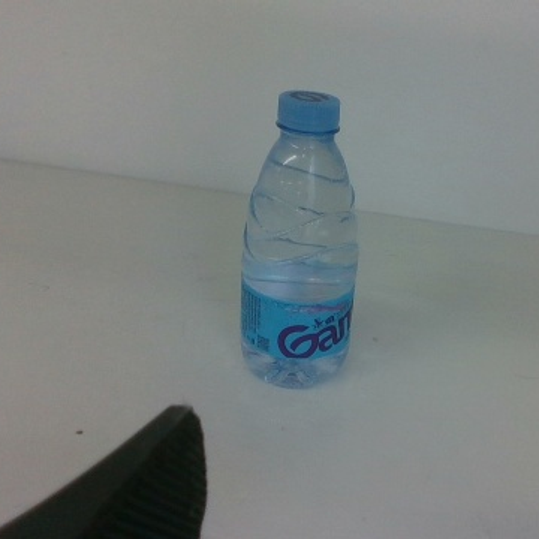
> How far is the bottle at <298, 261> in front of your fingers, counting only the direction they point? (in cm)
Around 24.5 cm to go.
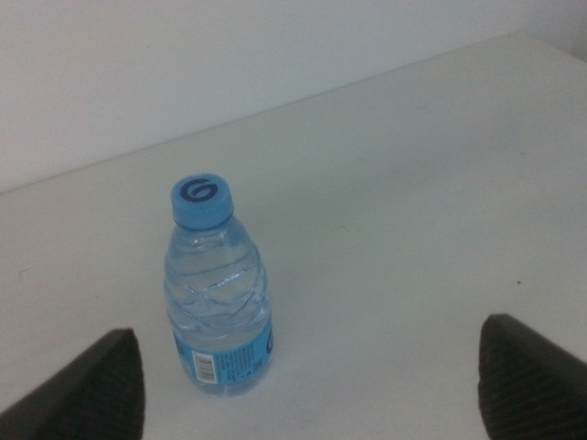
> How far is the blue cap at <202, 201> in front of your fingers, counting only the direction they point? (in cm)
Around 17.5 cm to go.
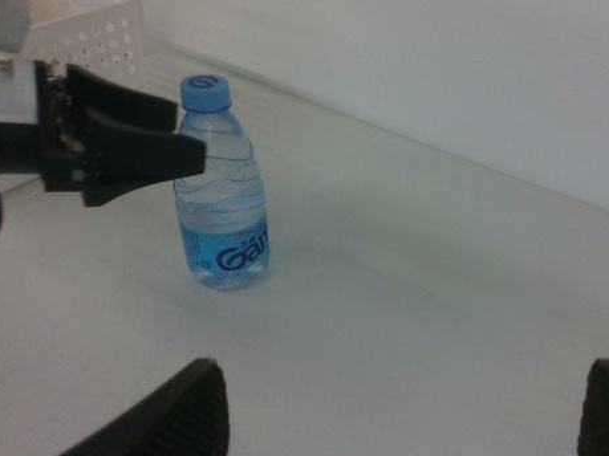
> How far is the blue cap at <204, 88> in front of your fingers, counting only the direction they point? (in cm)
Around 30.5 cm to go.
